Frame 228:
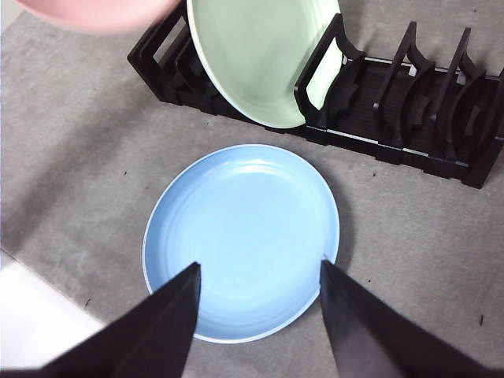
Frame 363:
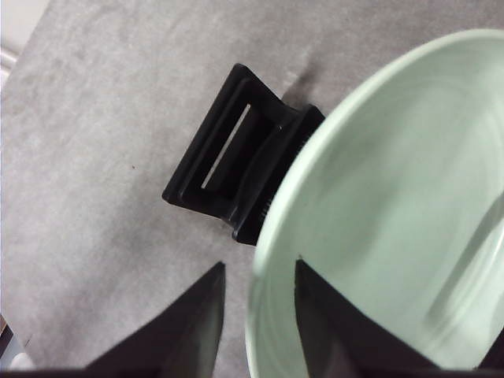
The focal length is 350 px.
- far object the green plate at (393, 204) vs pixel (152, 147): Pixel (152, 147)
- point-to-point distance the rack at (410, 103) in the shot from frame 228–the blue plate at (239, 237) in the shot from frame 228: 22 cm
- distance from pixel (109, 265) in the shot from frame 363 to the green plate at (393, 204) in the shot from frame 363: 32 cm
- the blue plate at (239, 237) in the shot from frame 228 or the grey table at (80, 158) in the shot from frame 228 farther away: The grey table
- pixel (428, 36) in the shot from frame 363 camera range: 29 cm
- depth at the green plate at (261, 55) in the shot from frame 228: 37 cm
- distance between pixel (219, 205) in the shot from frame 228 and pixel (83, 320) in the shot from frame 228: 19 cm
